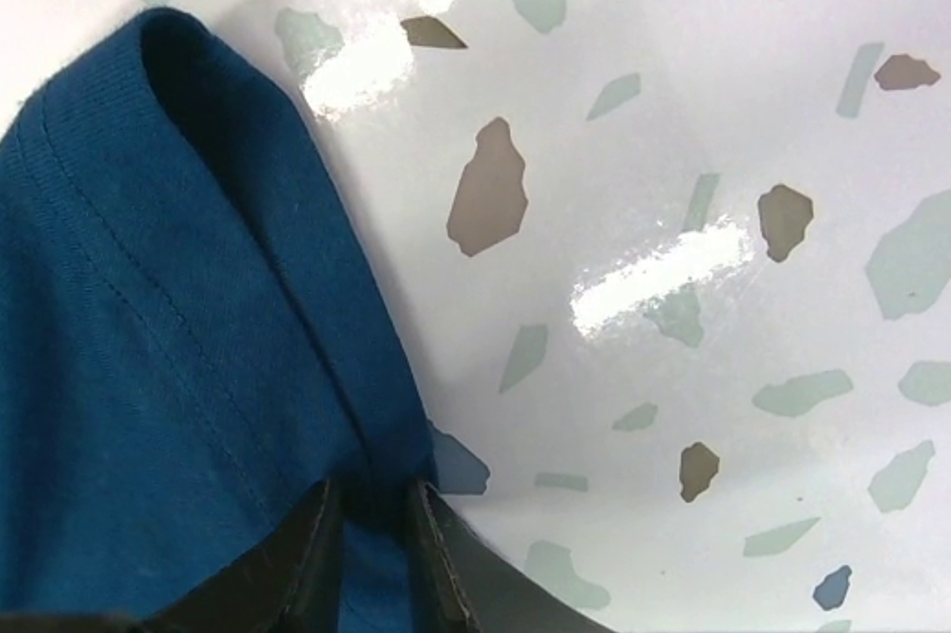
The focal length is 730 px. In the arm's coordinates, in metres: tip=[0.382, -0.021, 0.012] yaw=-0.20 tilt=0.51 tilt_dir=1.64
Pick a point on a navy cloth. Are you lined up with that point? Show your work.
Navy cloth: at (59, 408)
Going straight down, the gripper lands at: (374, 489)
Error right in the picture ≈ -0.065 m
Error up in the picture ≈ 0.017 m
Picture right, in the arm's axes = (cos(yaw), sin(yaw)) = (cos(-0.20), sin(-0.20)) = (0.980, -0.199)
Picture up, in the arm's axes = (-sin(yaw), cos(yaw)) = (0.199, 0.980)
Move = error right × picture right + error up × picture up = -0.065 × (0.980, -0.199) + 0.017 × (0.199, 0.980) = (-0.060, 0.030) m
Target = tip + move = (0.382, -0.021) + (-0.060, 0.030) = (0.322, 0.009) m
Distance to move = √((-0.060)² + 0.030²) = 0.067 m
Lined up (within 0.02 m)? 0.067 ≥ 0.02, so no
